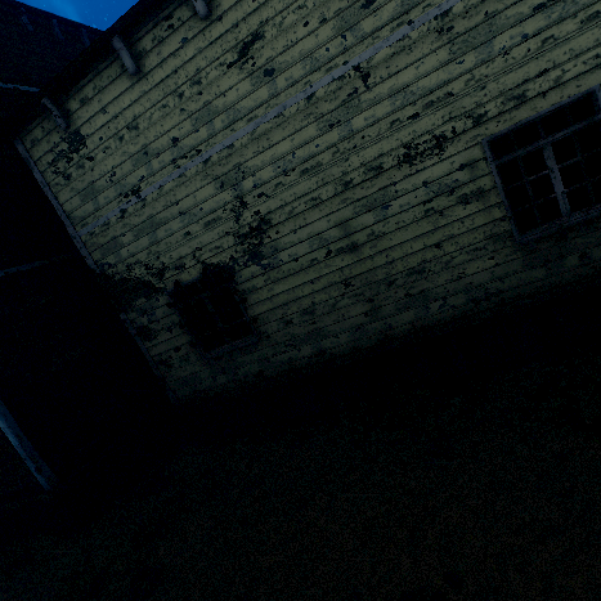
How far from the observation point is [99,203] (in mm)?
7989

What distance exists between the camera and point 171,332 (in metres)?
8.43

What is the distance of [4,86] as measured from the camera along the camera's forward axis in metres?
10.1

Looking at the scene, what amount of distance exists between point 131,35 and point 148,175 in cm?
203

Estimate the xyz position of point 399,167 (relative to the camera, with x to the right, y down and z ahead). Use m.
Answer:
(1.46, -1.94, 5.98)

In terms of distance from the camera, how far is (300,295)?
283 inches

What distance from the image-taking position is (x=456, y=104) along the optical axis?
548cm

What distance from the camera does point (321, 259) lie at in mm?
6836

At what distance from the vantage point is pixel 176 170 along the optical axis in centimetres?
721

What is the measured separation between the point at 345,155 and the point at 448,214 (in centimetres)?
176

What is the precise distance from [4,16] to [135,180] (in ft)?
23.6

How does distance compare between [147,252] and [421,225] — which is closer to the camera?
[421,225]

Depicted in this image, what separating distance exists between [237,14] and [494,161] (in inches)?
164

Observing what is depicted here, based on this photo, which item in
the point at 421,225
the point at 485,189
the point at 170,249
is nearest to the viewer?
the point at 485,189

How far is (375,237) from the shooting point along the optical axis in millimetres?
6411

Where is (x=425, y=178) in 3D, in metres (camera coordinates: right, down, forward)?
(1.82, -1.77, 5.90)

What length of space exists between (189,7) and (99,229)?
4.10 metres

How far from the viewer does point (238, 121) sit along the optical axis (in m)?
6.60

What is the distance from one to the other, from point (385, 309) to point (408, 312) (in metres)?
0.38

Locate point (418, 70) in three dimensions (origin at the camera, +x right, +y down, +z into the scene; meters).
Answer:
(1.59, -3.07, 5.52)

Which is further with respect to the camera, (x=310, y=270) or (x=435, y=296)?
(x=310, y=270)

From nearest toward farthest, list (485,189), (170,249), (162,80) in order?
1. (485,189)
2. (162,80)
3. (170,249)

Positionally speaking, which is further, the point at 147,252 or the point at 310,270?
the point at 147,252
